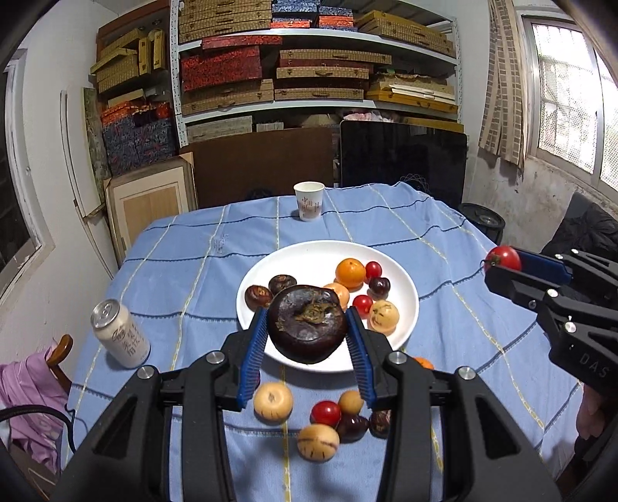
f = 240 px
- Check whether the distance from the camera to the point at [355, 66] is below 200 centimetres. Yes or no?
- Yes
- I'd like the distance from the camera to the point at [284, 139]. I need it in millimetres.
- 1238 millimetres
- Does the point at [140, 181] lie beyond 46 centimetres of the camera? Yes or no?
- Yes
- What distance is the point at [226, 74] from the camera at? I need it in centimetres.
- 90.8 centimetres
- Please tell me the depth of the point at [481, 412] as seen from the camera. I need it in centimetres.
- 4.6 centimetres
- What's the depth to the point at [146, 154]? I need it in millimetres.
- 1155 millimetres
